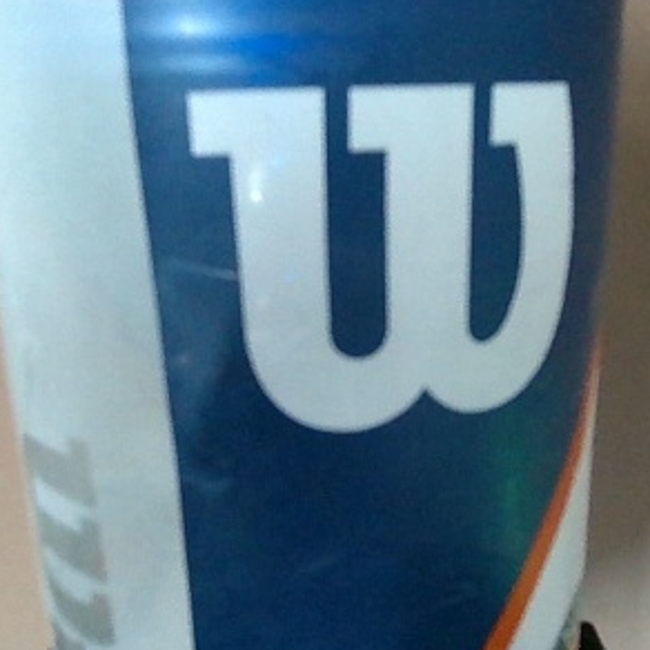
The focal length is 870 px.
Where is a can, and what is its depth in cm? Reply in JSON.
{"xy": [286, 61], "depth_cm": 7.0}
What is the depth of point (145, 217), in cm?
7.4
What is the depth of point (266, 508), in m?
0.082
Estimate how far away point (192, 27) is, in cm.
6.9
